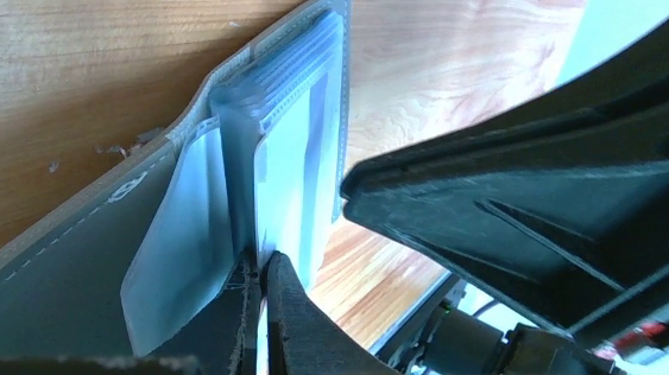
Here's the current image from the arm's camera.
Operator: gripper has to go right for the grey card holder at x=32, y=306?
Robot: nope
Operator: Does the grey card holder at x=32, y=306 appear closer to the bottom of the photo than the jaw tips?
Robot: yep
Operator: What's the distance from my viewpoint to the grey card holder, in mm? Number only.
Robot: 108
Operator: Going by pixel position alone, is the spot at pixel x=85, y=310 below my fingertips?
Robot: yep
